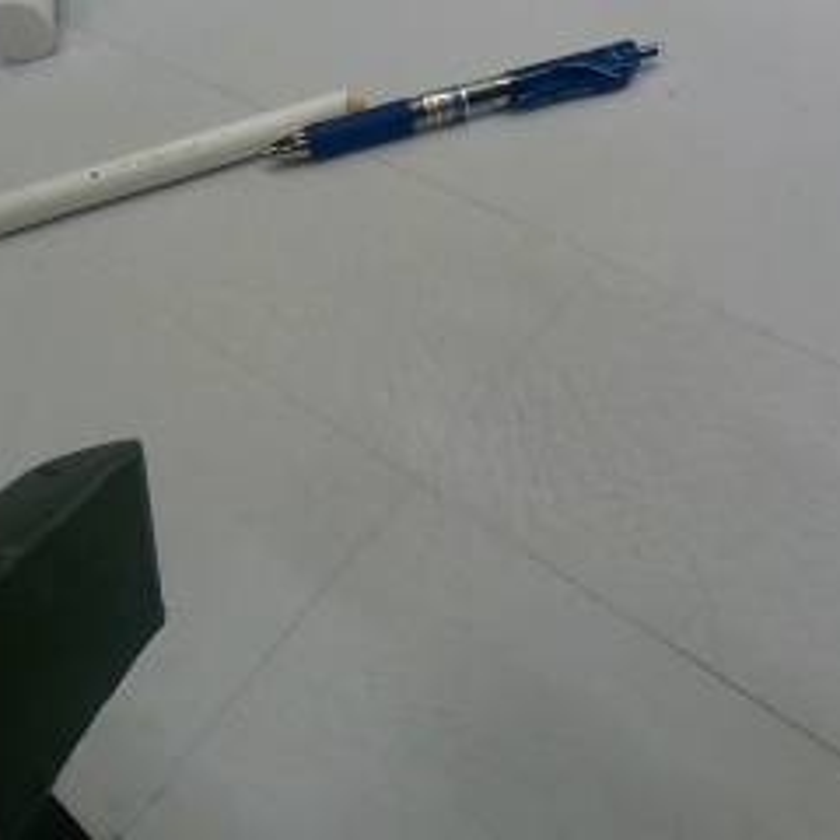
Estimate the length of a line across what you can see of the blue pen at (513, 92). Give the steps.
Actual span ≈ 14.8 cm
Edge pixels: (271, 156), (657, 55)
Span in pixels = √((657 − 271)² + (156 − 55)²) = 399 px
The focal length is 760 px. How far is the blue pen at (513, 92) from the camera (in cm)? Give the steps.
Depth = focal length × actual span / span in pixels = 760 × 14.8 / 399 = 28.2 cm
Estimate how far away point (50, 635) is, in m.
0.068
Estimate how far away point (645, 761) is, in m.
0.160
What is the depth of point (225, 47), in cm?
31.6
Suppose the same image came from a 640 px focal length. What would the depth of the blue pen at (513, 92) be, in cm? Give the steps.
Depth = focal length × actual span / span in pixels = 640 × 14.8 / 399 = 23.7 cm
